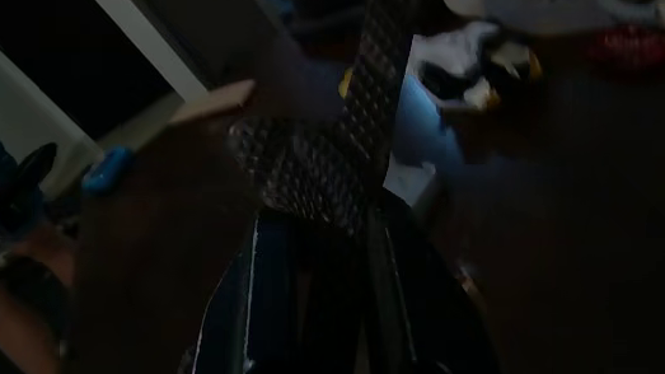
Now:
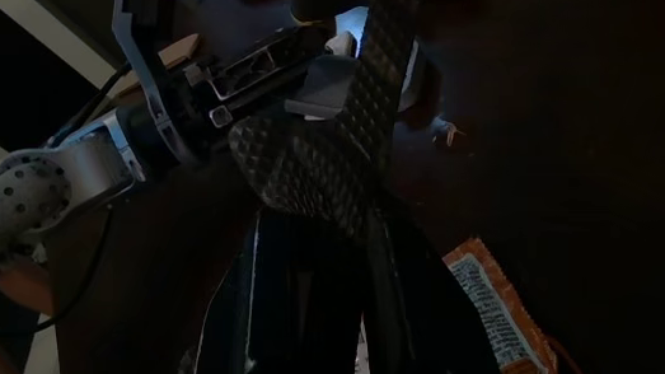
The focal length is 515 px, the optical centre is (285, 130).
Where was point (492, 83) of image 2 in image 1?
[519, 240]
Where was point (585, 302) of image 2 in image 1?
out of view
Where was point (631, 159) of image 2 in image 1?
out of view
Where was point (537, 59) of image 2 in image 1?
[573, 227]
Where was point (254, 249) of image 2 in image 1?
on the gripper
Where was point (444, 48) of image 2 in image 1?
[480, 179]
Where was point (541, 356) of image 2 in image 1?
out of view
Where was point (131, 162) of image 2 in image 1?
moved
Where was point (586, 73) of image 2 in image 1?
[623, 265]
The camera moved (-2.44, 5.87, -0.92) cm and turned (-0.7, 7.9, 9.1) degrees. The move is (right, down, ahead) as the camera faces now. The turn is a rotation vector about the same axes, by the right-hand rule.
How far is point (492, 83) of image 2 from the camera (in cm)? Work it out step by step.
Same point in image 1: (519, 240)
Lens distortion: small
With the camera's turn undone = (519, 240) rotated by (0.7, -7.9, -9.1) degrees = (451, 197)
Shift in y = 197 - 83 = 114 px
Pixels from centre = 197 - 130 = 67 px
Depth = (focal length × move down - pixels from centre × move ahead) / shift = (515 × 5.87 - 67 × (-0.92)) / 114 = (3023.05 - (-61.64)) / 114 = 3084.69 / 114 = 27.1 cm
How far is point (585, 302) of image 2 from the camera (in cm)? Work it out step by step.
Same point in image 1: out of view, so can't triangulate
Depth ≈ 17.7 cm
